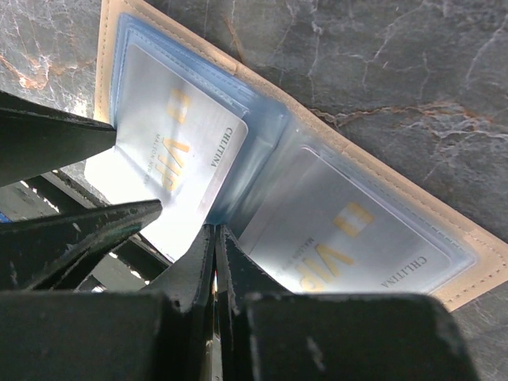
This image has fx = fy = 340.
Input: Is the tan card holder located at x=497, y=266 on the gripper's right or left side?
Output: Right
